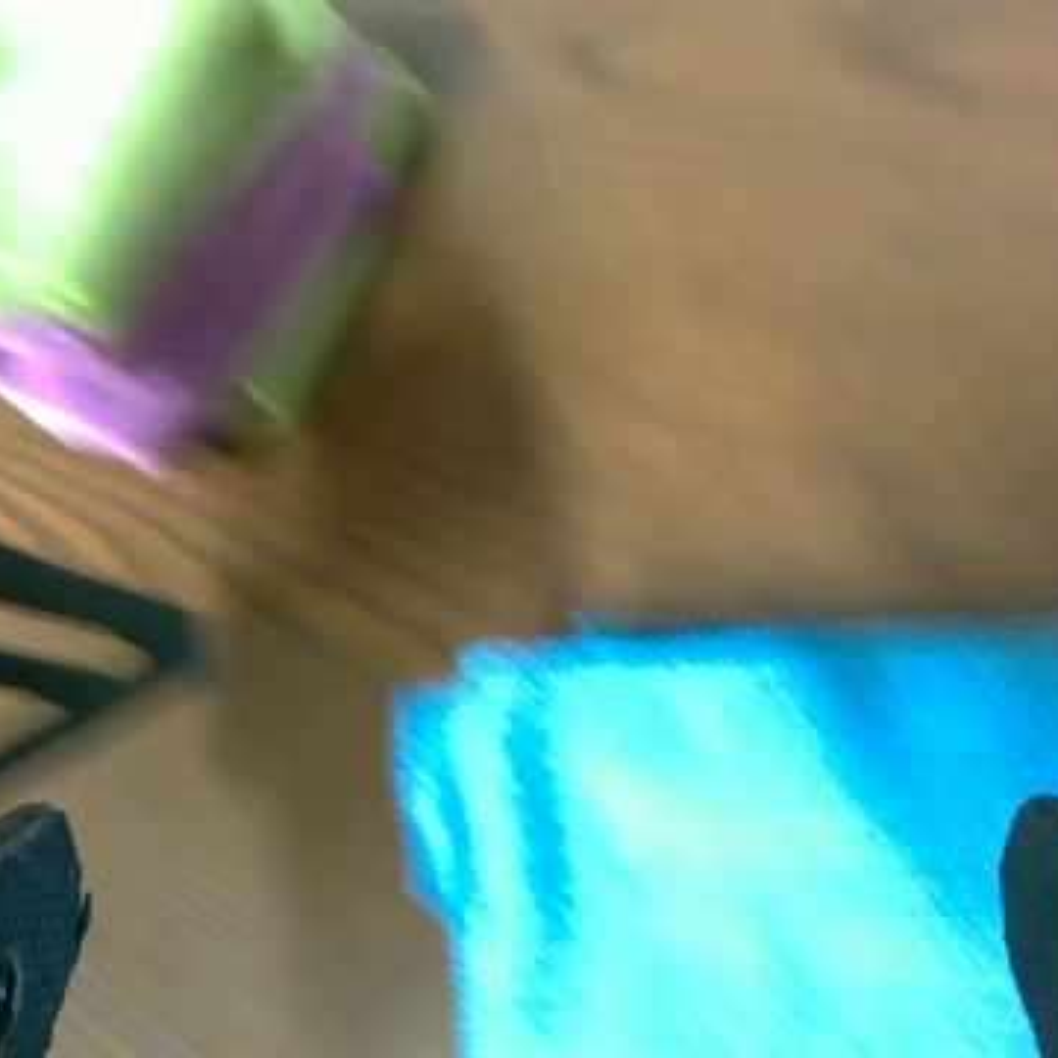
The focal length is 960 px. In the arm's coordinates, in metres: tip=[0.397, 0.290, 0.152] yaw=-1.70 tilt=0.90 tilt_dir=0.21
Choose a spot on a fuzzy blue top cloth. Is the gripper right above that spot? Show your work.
Fuzzy blue top cloth: pixel (706, 806)
Spot straight below the gripper: (781, 908)
Offset right in the image ≈ -0.009 m
Offset up in the image ≈ 0.020 m
Image right, in the arm's axes = (cos(yaw), sin(yaw)) = (cos(-1.70), sin(-1.70)) = (-0.129, -0.992)
Image up, in the arm's axes = (-sin(yaw), cos(yaw)) = (0.992, -0.129)
Move = offset right × image right + offset up × image up = -0.009 × (-0.129, -0.992) + 0.020 × (0.992, -0.129) = (0.021, 0.006) m
New position = tip + move = (0.397, 0.290) + (0.021, 0.006) = (0.418, 0.296) m
Distance to move = √(0.021² + 0.006²) = 0.022 m
Lined up (within 0.02 m)? 0.022 ≥ 0.02, so no
